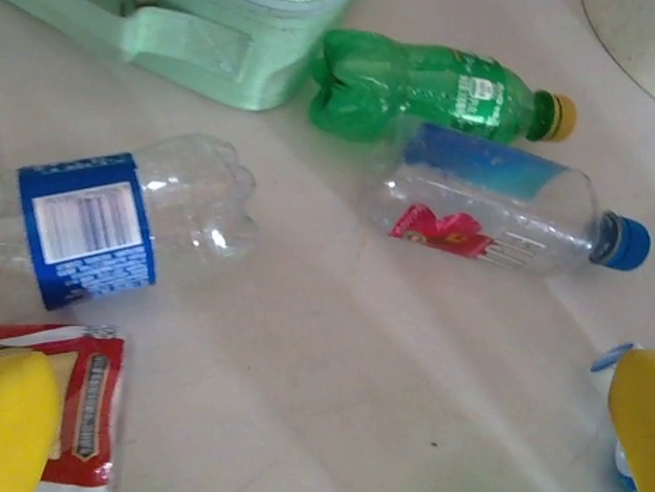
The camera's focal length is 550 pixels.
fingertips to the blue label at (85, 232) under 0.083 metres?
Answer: No
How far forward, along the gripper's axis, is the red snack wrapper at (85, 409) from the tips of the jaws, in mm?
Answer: 52 millimetres
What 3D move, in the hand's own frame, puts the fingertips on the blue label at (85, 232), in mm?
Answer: Left: 88 millimetres; down: 32 millimetres; forward: 100 millimetres
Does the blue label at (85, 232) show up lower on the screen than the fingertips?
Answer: No
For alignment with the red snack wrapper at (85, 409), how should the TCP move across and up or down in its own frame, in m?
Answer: Left: 0.076 metres; down: 0.067 metres
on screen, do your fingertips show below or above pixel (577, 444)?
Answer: Above
